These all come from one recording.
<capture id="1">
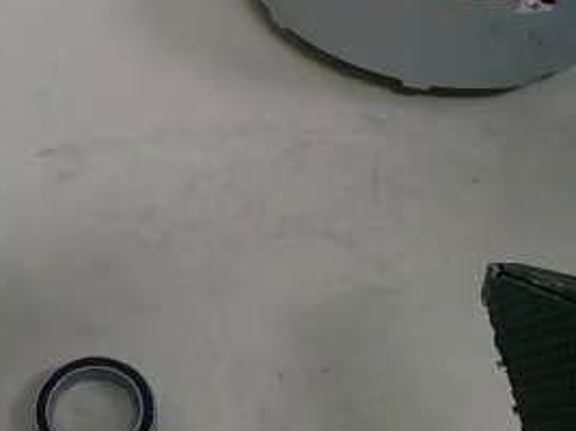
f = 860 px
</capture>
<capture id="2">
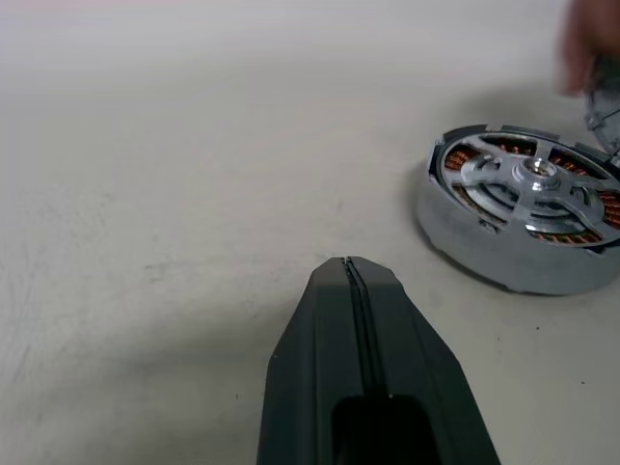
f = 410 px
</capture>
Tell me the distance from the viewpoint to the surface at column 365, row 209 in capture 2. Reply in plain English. Close to 19.3 cm.
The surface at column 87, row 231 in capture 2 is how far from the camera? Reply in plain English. Estimated at 17.2 cm.
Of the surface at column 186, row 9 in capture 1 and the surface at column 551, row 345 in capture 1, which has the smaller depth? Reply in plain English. That's the surface at column 551, row 345 in capture 1.
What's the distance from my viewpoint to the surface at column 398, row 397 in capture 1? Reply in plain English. That's 14.1 cm.
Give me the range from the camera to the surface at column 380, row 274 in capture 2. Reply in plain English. Estimated at 8.4 cm.
